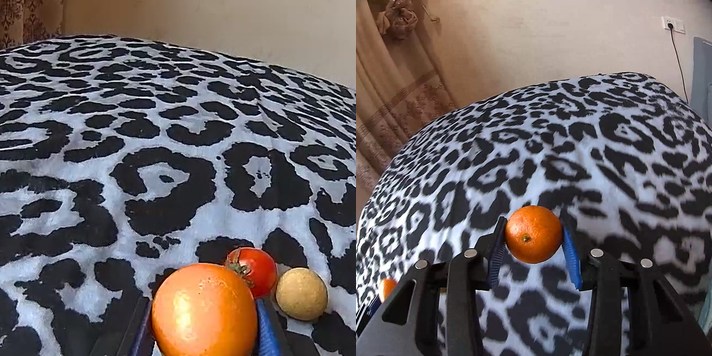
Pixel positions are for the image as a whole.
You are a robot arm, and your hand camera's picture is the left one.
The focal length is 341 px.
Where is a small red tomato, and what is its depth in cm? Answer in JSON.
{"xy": [252, 269], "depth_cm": 16.1}
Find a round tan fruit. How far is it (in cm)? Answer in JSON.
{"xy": [300, 293], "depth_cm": 15.8}
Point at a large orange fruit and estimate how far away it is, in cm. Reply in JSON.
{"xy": [205, 321], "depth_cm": 9.9}
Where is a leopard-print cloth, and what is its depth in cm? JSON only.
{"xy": [42, 197], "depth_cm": 18.9}
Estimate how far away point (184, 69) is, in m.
0.37
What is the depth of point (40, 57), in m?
0.34
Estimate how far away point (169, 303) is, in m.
0.11
